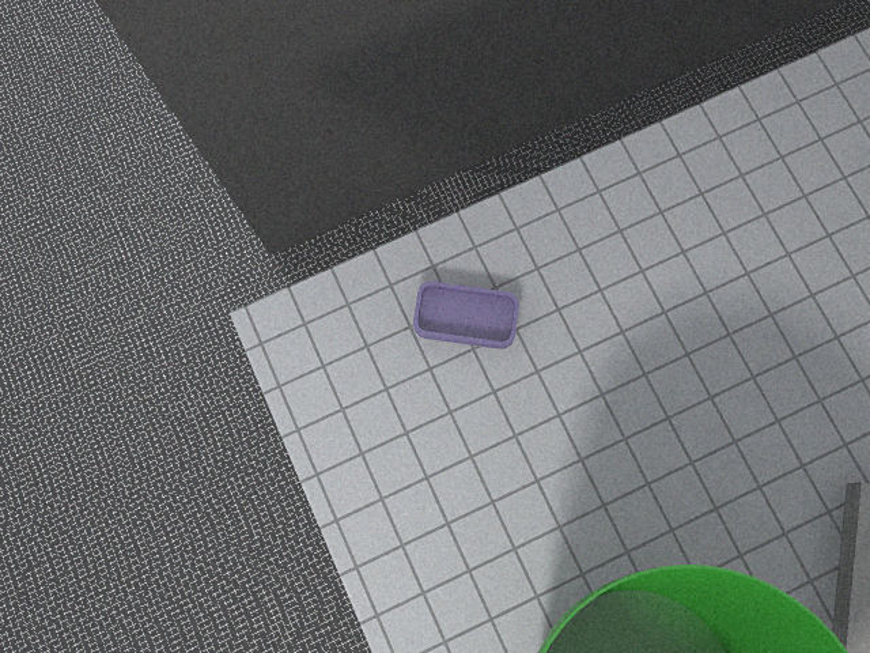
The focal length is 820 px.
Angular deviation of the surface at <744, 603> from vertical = 10 deg
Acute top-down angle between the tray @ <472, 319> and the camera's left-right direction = 8 deg
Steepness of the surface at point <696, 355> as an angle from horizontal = 0 deg
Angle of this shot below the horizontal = 77 deg
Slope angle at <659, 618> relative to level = 0 deg
